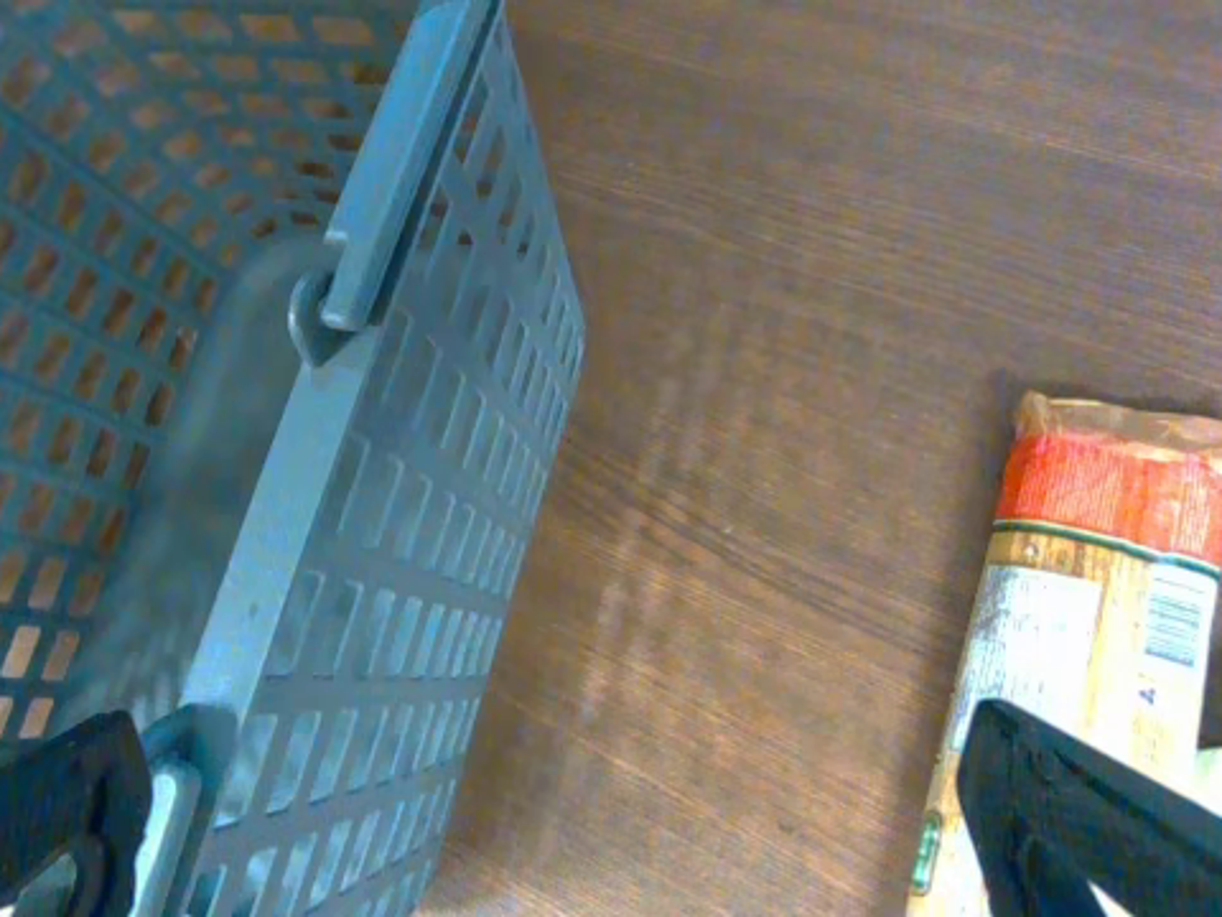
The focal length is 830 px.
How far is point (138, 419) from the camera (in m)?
0.46
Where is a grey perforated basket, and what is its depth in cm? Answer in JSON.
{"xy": [103, 508], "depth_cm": 45.1}
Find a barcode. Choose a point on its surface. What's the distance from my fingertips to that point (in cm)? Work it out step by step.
Where the fingertips would meet: pixel (552, 753), depth ≈ 9.5 cm
Barcode: pixel (1182, 589), depth ≈ 32.9 cm
Ahead = object depth − fingertip depth = 32.9 − 9.5 = 23.4 cm
Right of the fingertips ≈ 25.1 cm
Down from the fingertips ≈ 1.8 cm
Total distance = √(ahead² + right² + down²) = √(23.4² + 25.1² + 1.8²) = 34.4 cm
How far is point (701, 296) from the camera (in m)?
0.46
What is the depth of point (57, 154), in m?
0.36
